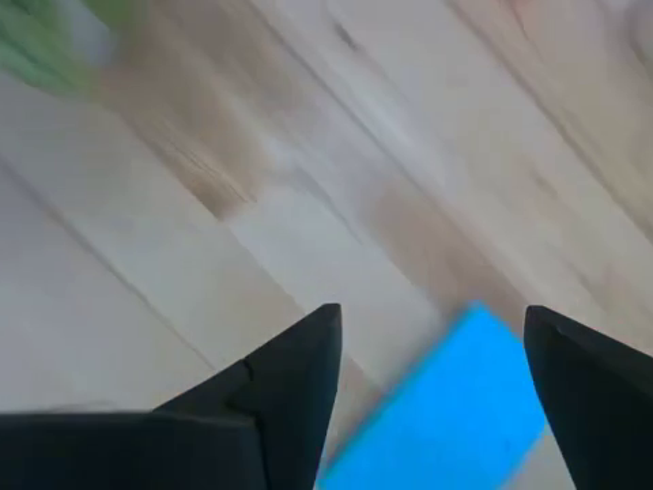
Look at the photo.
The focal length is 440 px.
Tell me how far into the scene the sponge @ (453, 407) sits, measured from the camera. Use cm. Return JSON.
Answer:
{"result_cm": 20.3}
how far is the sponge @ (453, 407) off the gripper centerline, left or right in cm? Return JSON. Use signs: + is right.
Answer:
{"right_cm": 1.8}
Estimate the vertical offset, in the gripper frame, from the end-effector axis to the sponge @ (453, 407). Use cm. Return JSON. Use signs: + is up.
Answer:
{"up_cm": -8.6}
